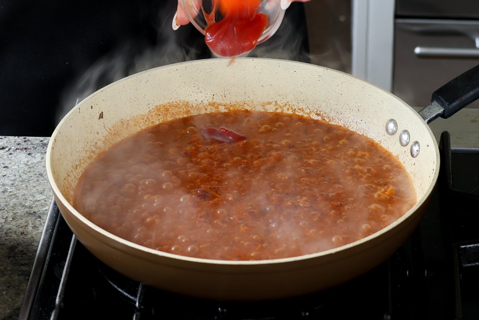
> Sanity check: how long is the bubbling sauce @ (245, 187) really?
1) 0.434 meters 2) 1.304 meters 3) 0.250 meters 4) 0.752 meters
3
> What distance is the bubbling sauce @ (245, 187) from the camera at?
1) 0.578 meters 2) 0.122 meters 3) 0.265 meters 4) 0.056 meters
1
